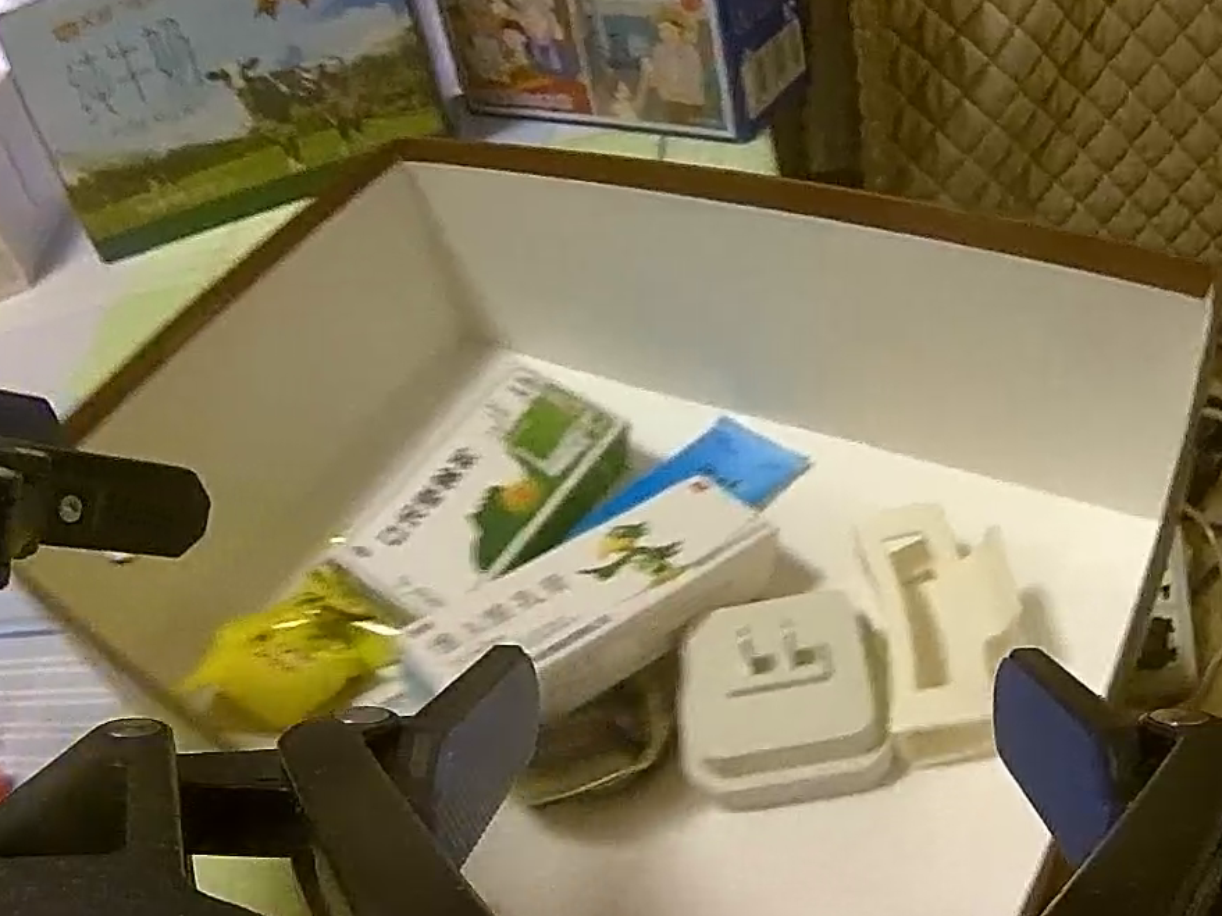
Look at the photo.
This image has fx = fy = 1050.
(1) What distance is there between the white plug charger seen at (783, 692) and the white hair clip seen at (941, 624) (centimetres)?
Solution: Approximately 5.3 cm.
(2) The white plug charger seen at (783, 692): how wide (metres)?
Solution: Approximately 0.063 m.
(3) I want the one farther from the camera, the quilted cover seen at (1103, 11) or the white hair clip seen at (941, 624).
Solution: The quilted cover.
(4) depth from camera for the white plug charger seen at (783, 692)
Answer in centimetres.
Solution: Approximately 30.4 cm.
